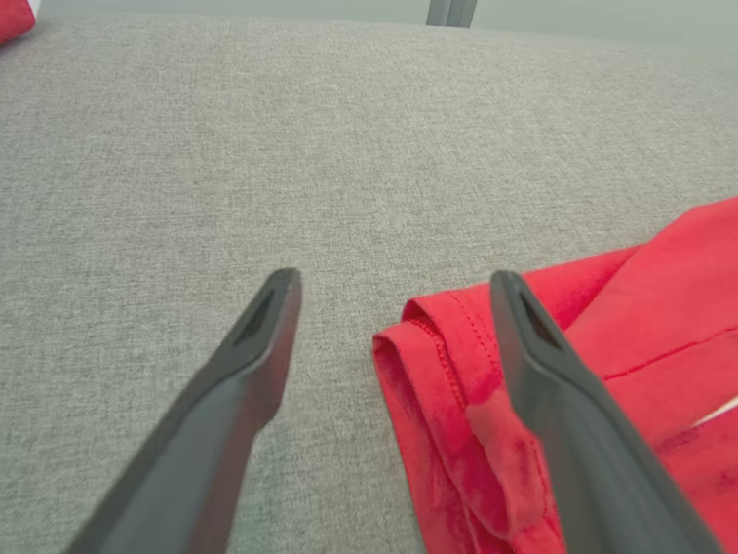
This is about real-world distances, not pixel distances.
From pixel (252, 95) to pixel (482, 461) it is 21.9 centimeters.
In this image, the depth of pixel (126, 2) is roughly 57.8 centimeters.
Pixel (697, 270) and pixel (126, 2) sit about 68.1 centimeters from each other.
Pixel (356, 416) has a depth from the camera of 15.5 centimeters.
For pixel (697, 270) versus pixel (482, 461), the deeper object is pixel (697, 270).
